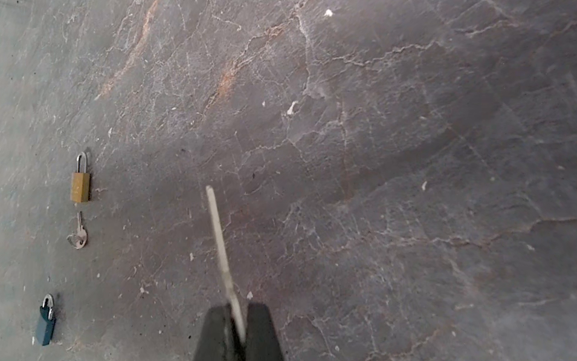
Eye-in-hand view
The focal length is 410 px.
**how far is the point at 81,239 from the brass padlock at 81,184 in real life
I need it in centimeters. Round it. Answer in JSON.**
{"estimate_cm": 5}

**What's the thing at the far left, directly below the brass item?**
Silver key or keys

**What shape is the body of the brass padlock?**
It's a roughly rectangular block.

**Ranking the point at 81,239 and pixel 409,172 by distance from the camera, which comes out farther? Answer in JSON.**
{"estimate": "point at 81,239"}

**Say whether pixel 212,172 sits closer to the lens than the brass padlock at 81,184 does. Answer in JSON.**
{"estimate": true}

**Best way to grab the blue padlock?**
Grip it by the sides of its body rather than by the loose metal loop.

**How far into the scene is the small blue padlock at 45,320, counting from the camera? I need it in centimeters. Round it. Answer in JSON.**
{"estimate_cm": 40}

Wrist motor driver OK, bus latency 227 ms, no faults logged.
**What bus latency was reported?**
227 ms

